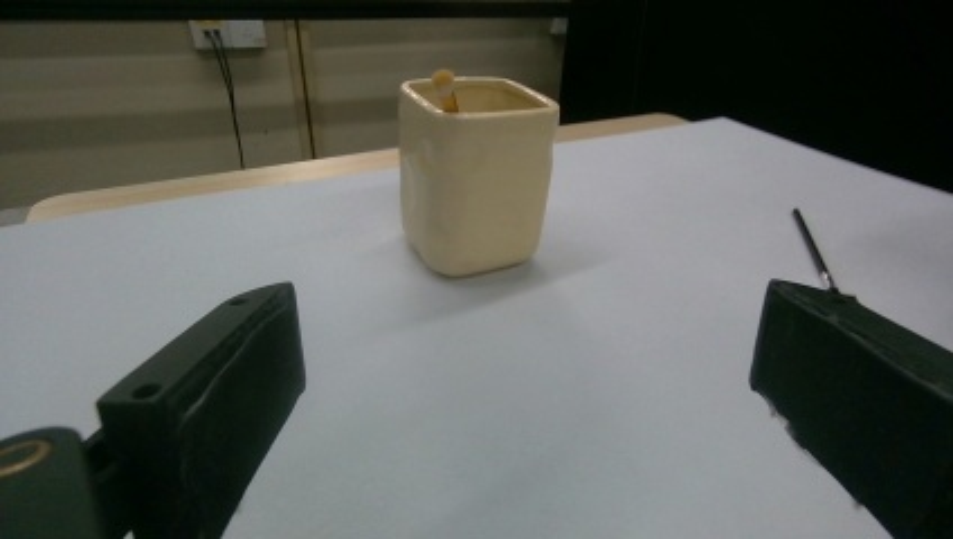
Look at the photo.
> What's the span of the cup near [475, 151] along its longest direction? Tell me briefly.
That's around 13.4 cm.
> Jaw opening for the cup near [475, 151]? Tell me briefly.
9.6 cm or so.
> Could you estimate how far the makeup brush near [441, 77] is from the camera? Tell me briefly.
Estimated at 24.2 cm.
